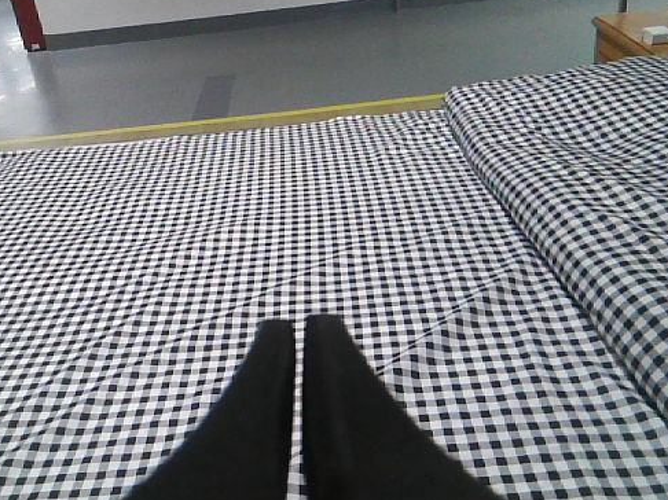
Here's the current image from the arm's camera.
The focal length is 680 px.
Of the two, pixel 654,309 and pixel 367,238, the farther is pixel 367,238.
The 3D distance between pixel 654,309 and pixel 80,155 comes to 117.4 centimeters.
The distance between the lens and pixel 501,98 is 131.4 centimeters.
